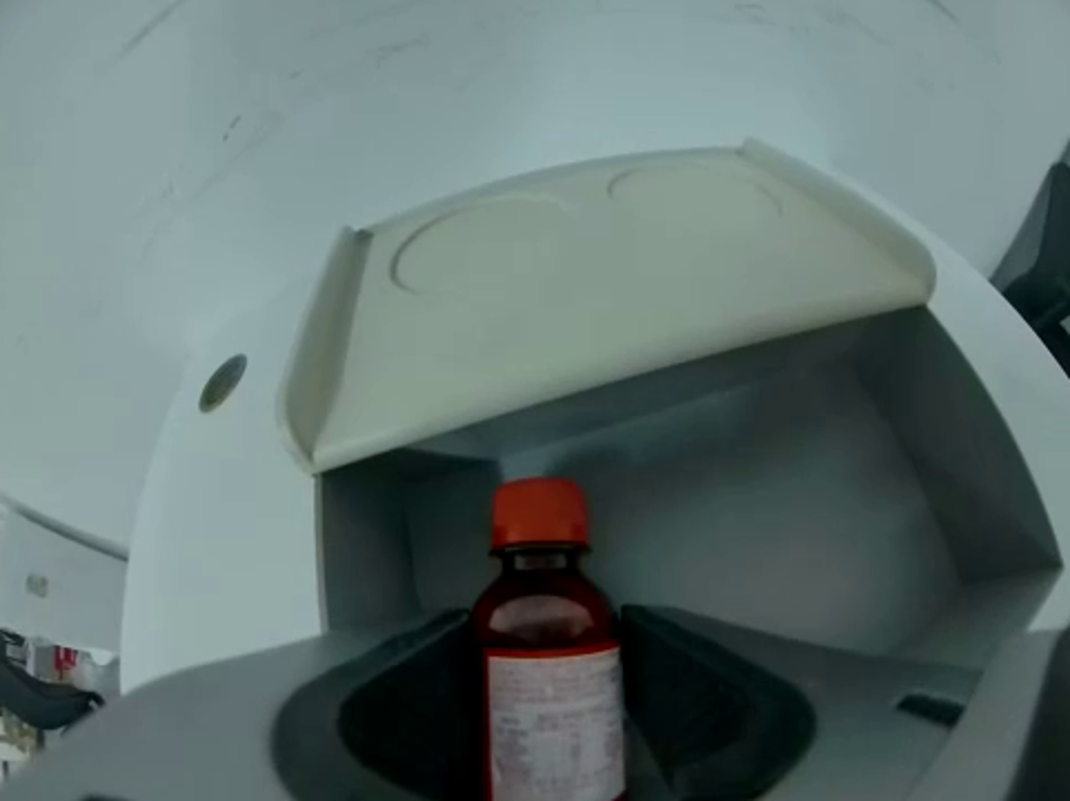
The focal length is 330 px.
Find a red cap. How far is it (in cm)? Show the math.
Pixel: (543, 508)
Endpoints: (493, 514), (586, 510)
Size in the image = √((586 - 493)² + (514 - 510)²) = 93 px
Real size ≈ 2.8 cm
Depth = focal length × real size / size in the image = 330 × 2.8 / 93 = 9.9 cm
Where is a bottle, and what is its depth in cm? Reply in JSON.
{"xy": [543, 624], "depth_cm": 8.2}
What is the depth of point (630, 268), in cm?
9.1
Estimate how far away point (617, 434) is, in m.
0.134
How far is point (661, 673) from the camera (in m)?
0.067
